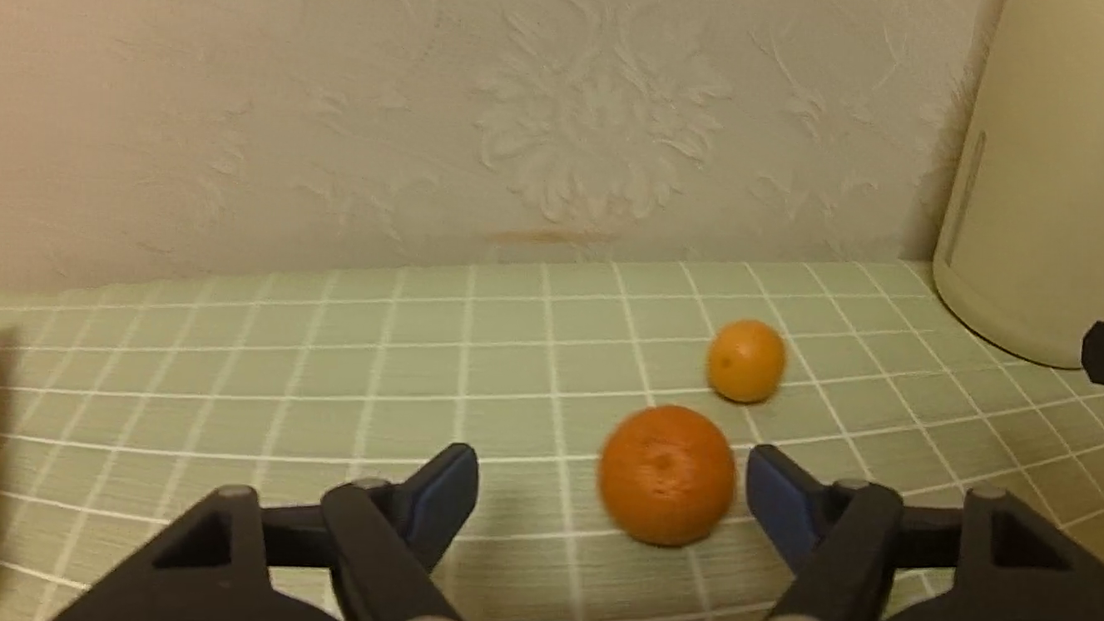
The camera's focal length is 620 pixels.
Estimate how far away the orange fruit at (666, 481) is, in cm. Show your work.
Actual size ~ 4.3 cm
Edge pixels: (666, 405), (666, 545)
Size in the image = 545 - 405 = 140 px
Depth = focal length * actual size / size in the image = 620 * 4.3 / 140 = 19.0 cm
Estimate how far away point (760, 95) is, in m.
0.326
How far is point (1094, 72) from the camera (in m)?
0.208
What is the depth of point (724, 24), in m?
0.302
